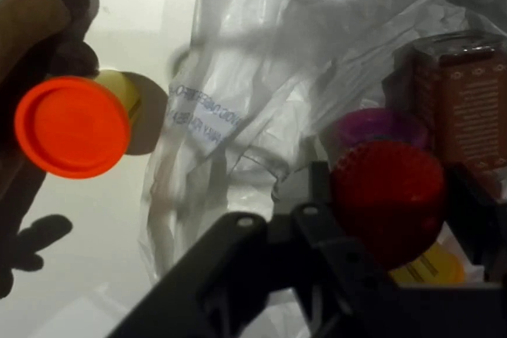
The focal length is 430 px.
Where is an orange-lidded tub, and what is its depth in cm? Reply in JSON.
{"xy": [74, 128], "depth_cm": 21.0}
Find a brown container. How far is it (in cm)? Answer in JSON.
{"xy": [465, 109], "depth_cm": 23.3}
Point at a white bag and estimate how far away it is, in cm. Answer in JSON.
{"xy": [349, 17], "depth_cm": 23.7}
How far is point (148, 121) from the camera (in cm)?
27.0
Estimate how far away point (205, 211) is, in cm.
24.3
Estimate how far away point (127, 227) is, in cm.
29.5
